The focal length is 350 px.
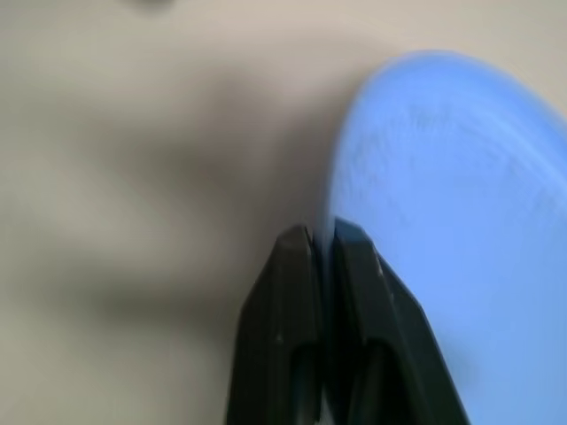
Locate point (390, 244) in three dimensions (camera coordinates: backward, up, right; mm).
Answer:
(-121, -11, 38)

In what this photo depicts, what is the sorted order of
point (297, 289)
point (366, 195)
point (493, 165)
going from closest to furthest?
1. point (297, 289)
2. point (366, 195)
3. point (493, 165)

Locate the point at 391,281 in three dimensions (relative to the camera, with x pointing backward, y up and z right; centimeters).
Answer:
(-7.0, -1.4, 2.2)

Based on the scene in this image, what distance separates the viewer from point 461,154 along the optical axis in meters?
0.153

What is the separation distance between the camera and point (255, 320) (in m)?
0.064

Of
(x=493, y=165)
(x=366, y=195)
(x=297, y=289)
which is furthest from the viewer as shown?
(x=493, y=165)

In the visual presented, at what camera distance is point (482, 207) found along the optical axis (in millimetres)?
153

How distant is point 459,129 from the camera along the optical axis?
15.4cm

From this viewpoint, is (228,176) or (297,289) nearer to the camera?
(297,289)

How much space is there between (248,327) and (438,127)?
12.5 cm

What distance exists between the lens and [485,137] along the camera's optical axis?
16.2cm

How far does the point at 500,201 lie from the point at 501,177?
0.012 metres

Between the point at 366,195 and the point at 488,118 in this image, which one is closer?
the point at 366,195

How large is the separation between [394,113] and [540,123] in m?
0.100

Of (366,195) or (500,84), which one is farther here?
(500,84)

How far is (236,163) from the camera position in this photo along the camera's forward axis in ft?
0.455

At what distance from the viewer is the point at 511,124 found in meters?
0.171

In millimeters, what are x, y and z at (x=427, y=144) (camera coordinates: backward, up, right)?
(-143, 28, 61)

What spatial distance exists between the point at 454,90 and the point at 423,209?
0.063m

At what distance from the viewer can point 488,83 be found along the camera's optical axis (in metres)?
0.169

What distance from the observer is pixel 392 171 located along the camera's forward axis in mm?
130

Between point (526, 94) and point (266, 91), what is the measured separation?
0.140 meters

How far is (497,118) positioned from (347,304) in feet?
0.494
